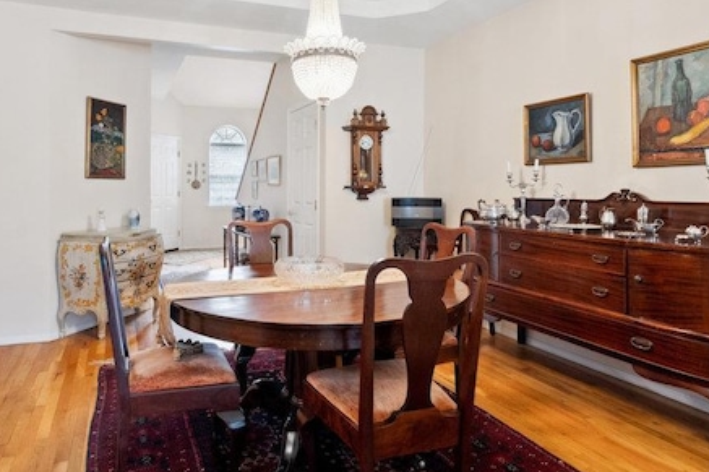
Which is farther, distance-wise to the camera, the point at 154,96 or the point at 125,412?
the point at 154,96

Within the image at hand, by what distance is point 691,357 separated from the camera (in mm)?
2371

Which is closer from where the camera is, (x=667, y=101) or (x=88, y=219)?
(x=667, y=101)

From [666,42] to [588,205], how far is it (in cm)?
104

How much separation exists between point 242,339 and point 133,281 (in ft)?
8.37

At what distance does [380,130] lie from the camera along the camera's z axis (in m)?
4.85

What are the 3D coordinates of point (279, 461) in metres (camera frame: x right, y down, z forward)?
(-0.31, 0.90, 2.05)

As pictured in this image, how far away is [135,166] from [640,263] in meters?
3.92

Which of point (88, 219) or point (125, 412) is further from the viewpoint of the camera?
point (88, 219)

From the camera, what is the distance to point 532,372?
342cm

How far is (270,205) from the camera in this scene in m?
6.84

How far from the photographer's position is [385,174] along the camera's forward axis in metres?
4.93

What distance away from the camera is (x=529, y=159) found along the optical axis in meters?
3.95

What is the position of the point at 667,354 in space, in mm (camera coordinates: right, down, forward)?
(1365, 516, 2462)

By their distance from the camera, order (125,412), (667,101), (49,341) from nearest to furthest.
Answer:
(125,412) → (667,101) → (49,341)

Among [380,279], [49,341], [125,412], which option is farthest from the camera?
[49,341]

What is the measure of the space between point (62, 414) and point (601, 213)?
3382mm

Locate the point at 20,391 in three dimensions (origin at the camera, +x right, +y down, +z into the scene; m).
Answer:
(-1.92, 0.90, 2.70)

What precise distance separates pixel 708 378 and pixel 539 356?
4.76ft

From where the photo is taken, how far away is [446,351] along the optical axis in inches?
88.2

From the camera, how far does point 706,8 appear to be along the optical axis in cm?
285

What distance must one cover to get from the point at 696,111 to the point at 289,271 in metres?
2.35

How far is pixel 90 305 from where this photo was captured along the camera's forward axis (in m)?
3.66
